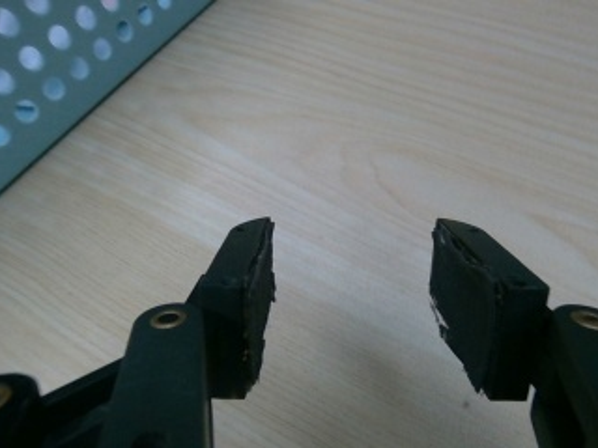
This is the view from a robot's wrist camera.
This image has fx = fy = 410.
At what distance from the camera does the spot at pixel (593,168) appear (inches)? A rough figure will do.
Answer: 7 in
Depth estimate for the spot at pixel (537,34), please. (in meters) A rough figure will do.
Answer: 0.21 m
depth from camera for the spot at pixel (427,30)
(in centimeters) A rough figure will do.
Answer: 22 cm
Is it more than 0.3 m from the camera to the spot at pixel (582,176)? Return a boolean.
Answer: false
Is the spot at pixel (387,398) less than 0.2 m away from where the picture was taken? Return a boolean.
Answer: true
